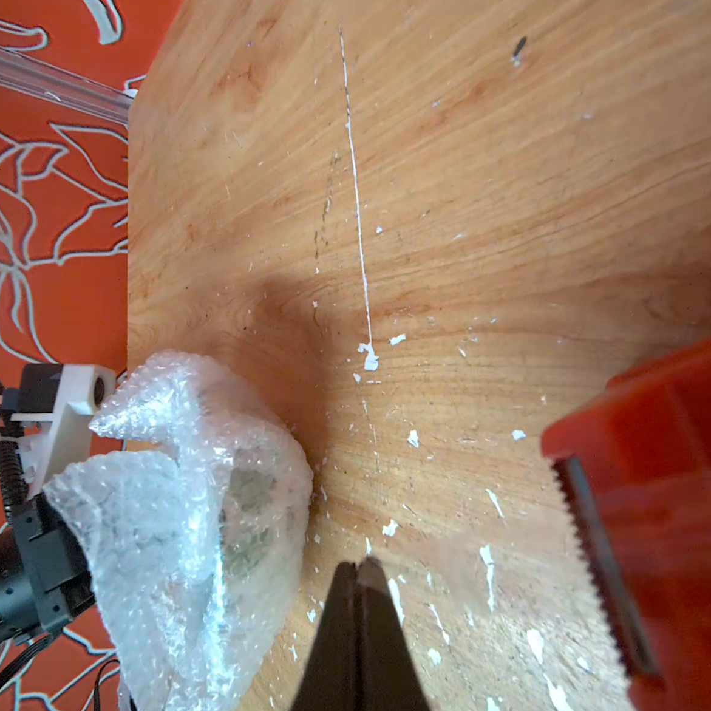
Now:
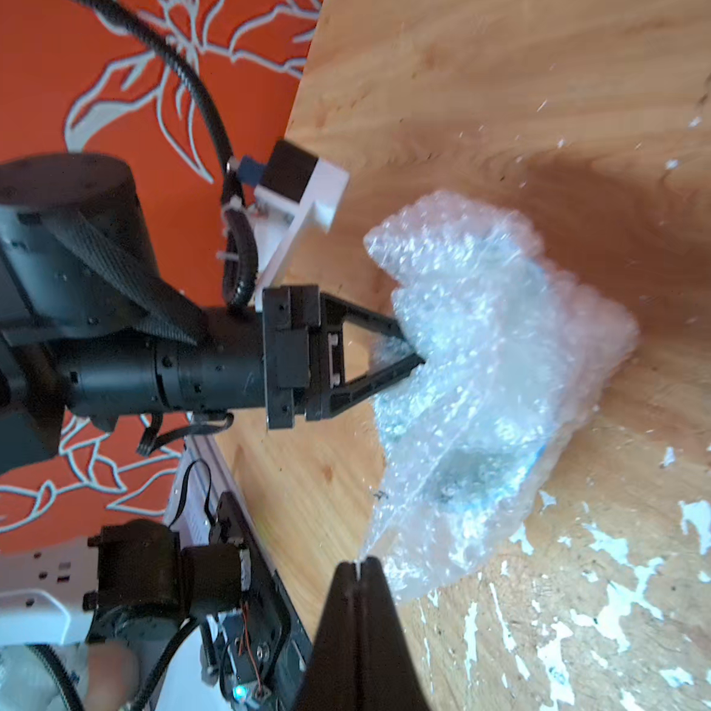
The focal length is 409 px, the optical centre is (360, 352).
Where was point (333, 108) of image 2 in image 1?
[149, 281]
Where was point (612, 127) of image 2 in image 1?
[285, 279]
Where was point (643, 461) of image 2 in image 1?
[358, 555]
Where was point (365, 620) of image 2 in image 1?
on the gripper
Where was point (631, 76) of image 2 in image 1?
[284, 239]
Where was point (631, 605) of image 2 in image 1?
hidden
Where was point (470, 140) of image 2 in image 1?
[223, 299]
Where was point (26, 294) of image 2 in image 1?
moved
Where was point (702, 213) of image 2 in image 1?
[335, 340]
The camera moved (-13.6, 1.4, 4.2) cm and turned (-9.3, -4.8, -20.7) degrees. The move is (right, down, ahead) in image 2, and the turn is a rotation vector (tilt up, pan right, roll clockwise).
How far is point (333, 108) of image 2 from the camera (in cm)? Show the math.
In image 1: (149, 281)
Lens distortion: small, but non-square pixels can throw off triangulation
Depth by eye ≈ 47.9 cm
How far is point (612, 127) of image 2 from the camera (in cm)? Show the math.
In image 1: (285, 279)
Lens distortion: small, but non-square pixels can throw off triangulation
Depth by eye ≈ 21.8 cm
